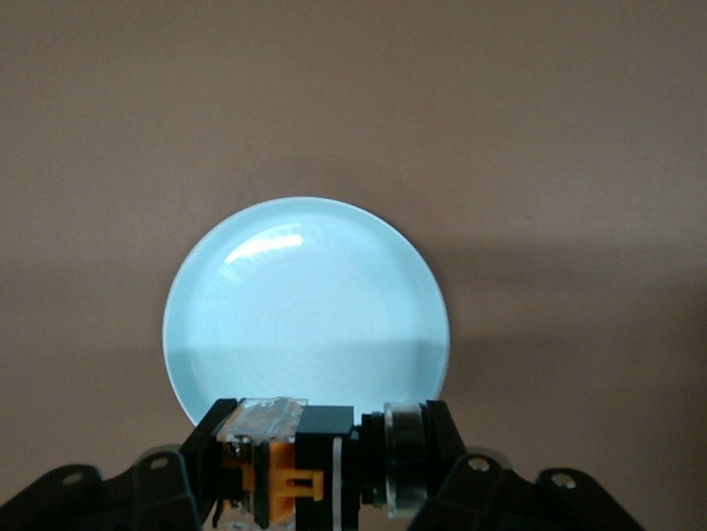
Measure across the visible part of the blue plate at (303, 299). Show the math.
Actual size ≈ 18.1 cm
Opposite edges: (165, 314), (443, 300)
Size in pixels = √((443 − 165)² + (314 − 300)²) = 278 px
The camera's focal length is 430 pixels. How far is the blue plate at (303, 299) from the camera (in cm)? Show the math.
Distance = focal length × actual size / size in pixels = 430 × 18.1 / 278 = 28.0 cm
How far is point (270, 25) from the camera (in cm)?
28.5
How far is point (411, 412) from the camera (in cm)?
13.8
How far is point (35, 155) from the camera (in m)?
0.290
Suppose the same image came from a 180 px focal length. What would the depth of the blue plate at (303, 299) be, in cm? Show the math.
Distance = focal length × actual size / size in pixels = 180 × 18.1 / 278 = 11.7 cm
